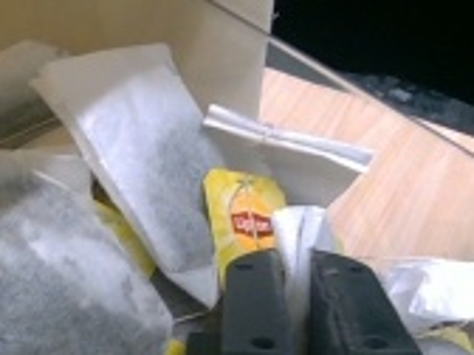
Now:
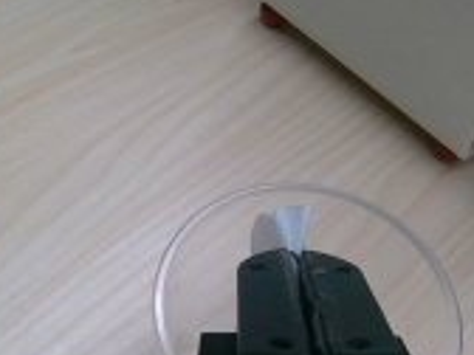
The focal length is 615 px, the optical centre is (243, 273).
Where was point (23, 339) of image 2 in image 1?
out of view
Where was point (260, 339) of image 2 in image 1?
on the gripper
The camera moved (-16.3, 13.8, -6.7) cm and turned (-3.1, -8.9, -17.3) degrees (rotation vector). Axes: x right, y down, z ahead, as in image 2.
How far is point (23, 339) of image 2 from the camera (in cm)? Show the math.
In image 1: out of view, so can't triangulate
Estimated depth ~ 22.8 cm
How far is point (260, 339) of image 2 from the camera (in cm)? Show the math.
In image 1: it moves with the camera, so can't triangulate
Estimated depth ~ 8.7 cm
